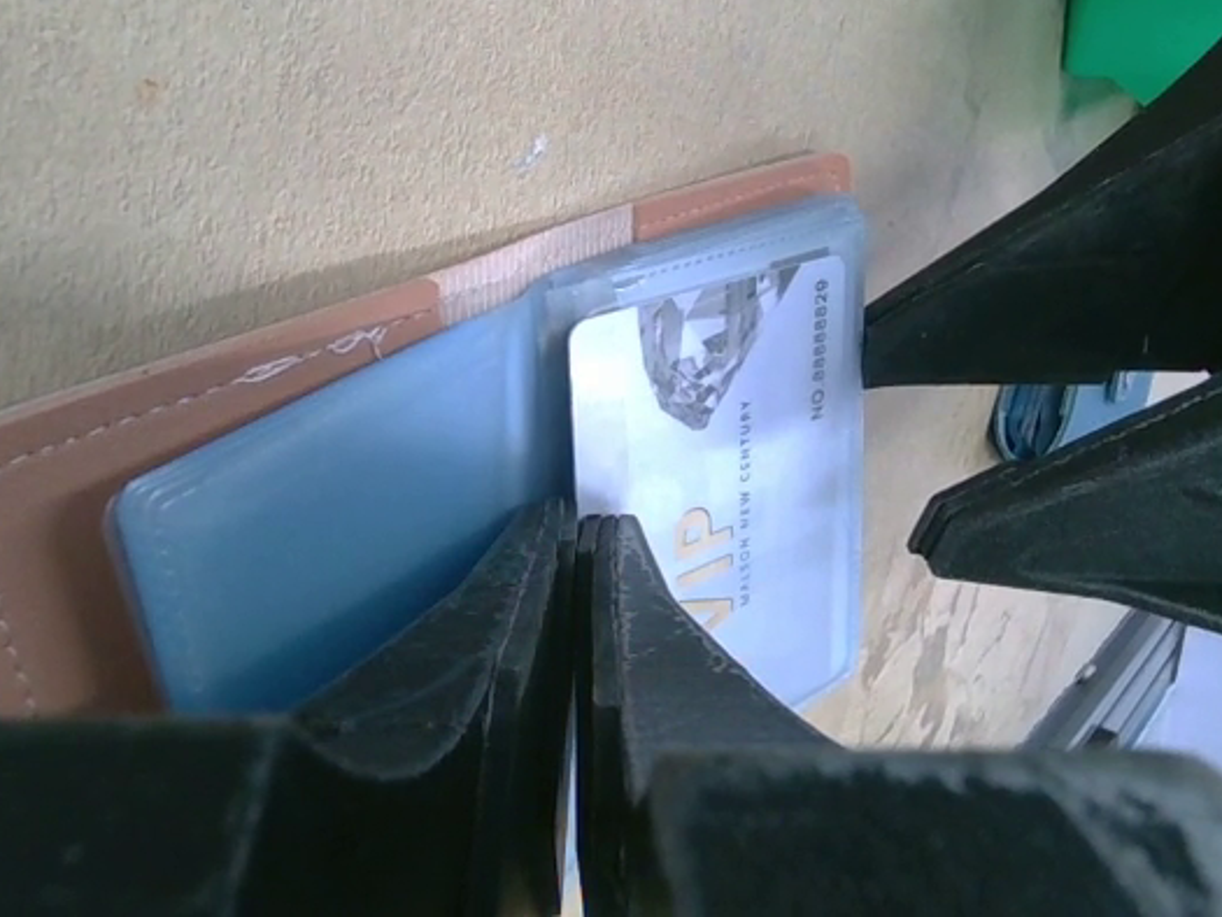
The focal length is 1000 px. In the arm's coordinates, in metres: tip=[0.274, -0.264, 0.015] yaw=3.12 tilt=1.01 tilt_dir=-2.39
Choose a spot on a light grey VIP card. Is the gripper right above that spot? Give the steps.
Light grey VIP card: pixel (715, 382)
Where the gripper would land: (531, 515)
Error right in the picture ≈ 0.025 m
Error up in the picture ≈ 0.020 m
Picture right, in the arm's axes = (cos(yaw), sin(yaw)) = (cos(3.12), sin(3.12)) = (-1.000, 0.022)
Picture up, in the arm's axes = (-sin(yaw), cos(yaw)) = (-0.022, -1.000)
Move = error right × picture right + error up × picture up = 0.025 × (-1.000, 0.022) + 0.020 × (-0.022, -1.000) = (-0.025, -0.019) m
Goal = tip + move = (0.274, -0.264) + (-0.025, -0.019) = (0.249, -0.283) m
Distance to move = √((-0.025)² + (-0.019)²) = 0.031 m
Lined up (within 0.02 m)? 0.031 ≥ 0.02, so no
